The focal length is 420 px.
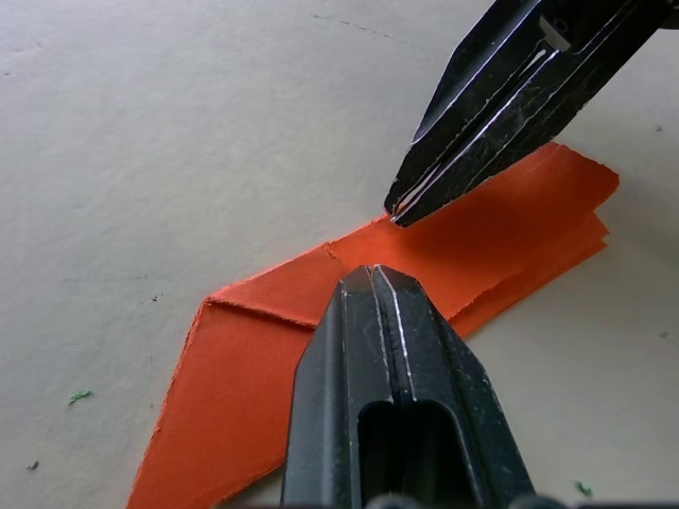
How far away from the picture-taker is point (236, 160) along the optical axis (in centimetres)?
12.6

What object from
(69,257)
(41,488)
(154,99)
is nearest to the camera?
(41,488)

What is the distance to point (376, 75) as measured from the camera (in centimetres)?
15.2

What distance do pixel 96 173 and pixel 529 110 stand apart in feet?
0.381

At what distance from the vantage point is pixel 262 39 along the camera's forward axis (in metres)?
0.154

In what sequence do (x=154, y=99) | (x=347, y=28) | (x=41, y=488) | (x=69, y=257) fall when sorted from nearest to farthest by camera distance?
(x=41, y=488) < (x=69, y=257) < (x=154, y=99) < (x=347, y=28)

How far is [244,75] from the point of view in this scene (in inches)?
5.69

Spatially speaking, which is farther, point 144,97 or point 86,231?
point 144,97

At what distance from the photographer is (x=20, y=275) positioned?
0.335 feet

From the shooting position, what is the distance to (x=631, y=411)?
0.103m

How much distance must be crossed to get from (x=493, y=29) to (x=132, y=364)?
0.113m

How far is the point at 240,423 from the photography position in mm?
86

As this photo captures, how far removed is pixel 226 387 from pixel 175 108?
0.092 meters

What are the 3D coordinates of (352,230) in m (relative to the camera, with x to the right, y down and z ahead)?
(0.004, -0.006, 0.119)

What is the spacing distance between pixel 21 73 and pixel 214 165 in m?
0.074

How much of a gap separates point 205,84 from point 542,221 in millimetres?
117

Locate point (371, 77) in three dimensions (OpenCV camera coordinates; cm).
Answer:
(1.2, -6.3, 15.1)

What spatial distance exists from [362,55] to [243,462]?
0.140 metres

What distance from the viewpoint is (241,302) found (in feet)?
0.337

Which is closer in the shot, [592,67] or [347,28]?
[592,67]

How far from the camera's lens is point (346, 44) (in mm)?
159

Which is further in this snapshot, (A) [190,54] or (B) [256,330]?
(A) [190,54]

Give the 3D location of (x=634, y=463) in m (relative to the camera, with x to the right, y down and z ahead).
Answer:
(0.070, 0.050, 0.098)
